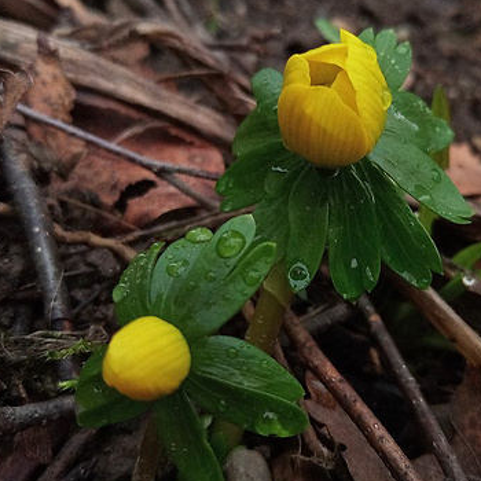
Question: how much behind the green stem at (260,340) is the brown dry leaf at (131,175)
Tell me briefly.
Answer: Looks like 4.7 centimeters.

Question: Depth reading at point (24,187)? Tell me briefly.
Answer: Roughly 23.4 centimeters.

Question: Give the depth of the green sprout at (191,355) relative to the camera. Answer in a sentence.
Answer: It's 18.7 centimeters away.

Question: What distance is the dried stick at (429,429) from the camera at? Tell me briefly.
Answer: 21.6 centimeters from the camera.

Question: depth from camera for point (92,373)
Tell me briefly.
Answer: Close to 18.7 centimeters.

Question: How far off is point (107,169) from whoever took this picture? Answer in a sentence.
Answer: I'd estimate 25.7 centimeters.

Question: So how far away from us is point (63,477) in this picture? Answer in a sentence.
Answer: It's 20.7 centimeters away.

